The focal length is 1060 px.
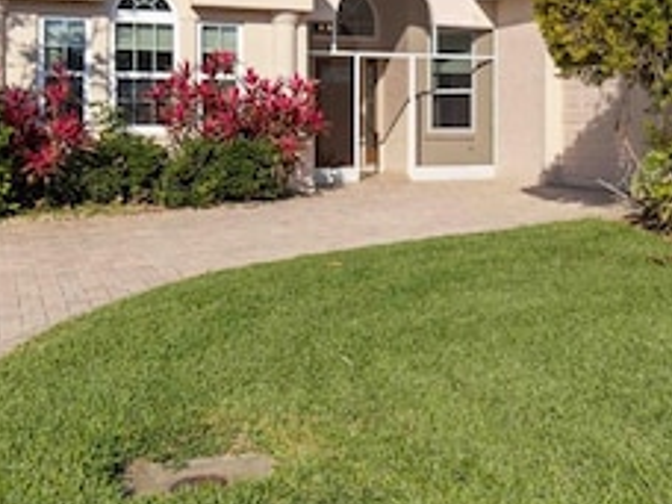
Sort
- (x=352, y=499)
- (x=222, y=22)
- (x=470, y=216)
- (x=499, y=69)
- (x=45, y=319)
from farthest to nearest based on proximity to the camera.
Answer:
(x=499, y=69) → (x=222, y=22) → (x=470, y=216) → (x=45, y=319) → (x=352, y=499)

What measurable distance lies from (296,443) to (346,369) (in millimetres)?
1335

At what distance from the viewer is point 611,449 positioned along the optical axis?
4955 millimetres

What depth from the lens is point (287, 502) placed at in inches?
186

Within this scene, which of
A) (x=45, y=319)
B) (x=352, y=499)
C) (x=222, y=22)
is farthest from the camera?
(x=222, y=22)

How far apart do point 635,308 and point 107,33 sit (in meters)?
12.0

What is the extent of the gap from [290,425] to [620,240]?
6.74 m

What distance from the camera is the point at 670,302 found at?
8.10 m

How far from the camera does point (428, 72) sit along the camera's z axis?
21.9m

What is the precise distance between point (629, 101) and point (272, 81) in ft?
19.9

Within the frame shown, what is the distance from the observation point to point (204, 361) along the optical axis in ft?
23.8

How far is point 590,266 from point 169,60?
10.2 m

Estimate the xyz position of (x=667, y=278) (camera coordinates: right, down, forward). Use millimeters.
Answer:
(2936, 247, 9103)

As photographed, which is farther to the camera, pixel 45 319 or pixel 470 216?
pixel 470 216

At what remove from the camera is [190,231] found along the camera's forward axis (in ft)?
46.6

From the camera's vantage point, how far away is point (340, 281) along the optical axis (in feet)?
32.3

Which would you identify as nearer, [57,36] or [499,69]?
[57,36]

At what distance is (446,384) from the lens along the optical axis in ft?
20.6

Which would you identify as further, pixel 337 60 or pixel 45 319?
pixel 337 60

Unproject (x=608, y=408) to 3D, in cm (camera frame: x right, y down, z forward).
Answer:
(145, 83, 557)

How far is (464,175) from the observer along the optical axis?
72.0 ft

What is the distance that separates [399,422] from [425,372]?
95 centimetres

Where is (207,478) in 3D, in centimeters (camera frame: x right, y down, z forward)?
(-56, 104, 520)
